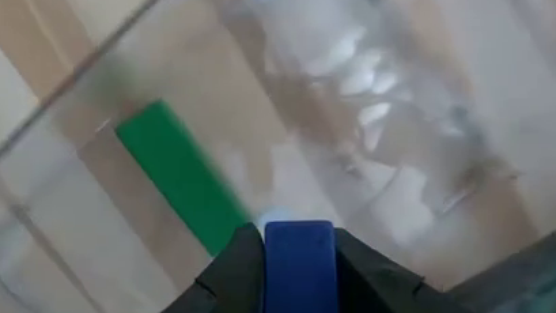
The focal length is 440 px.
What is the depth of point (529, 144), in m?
0.222
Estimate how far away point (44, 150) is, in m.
0.205
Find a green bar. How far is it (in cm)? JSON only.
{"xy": [155, 138], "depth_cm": 19.0}
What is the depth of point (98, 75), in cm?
19.7
